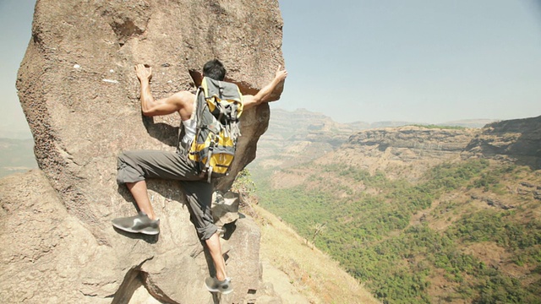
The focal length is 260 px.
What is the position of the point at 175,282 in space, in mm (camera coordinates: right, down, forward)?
(-1409, 1936, 3783)

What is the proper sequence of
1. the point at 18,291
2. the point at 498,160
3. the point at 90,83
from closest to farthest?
the point at 18,291
the point at 90,83
the point at 498,160

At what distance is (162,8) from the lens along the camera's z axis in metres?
4.35

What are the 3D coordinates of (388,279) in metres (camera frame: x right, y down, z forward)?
(23.32, 25.15, 50.47)

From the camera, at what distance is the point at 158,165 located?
11.2 feet

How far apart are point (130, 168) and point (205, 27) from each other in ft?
8.86

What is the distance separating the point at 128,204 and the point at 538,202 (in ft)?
246

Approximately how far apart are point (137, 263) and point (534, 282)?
204 feet

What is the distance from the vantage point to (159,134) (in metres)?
4.07

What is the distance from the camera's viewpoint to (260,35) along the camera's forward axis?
4871 mm

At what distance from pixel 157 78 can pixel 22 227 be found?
8.60ft

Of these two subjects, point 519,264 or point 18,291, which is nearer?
point 18,291

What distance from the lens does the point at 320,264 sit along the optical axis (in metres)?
24.1

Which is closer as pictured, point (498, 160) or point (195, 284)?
point (195, 284)

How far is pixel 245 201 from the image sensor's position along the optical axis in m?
27.2

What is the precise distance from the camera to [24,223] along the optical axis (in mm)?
3117

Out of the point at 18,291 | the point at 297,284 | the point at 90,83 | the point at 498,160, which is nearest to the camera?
the point at 18,291

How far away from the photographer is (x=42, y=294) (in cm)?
289

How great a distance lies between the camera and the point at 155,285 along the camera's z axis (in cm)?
361

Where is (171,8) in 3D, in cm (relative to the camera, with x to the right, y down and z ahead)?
(-171, -248, 439)

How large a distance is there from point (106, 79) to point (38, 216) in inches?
78.6

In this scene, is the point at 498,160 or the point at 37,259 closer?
the point at 37,259

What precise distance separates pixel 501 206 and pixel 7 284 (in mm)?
75573
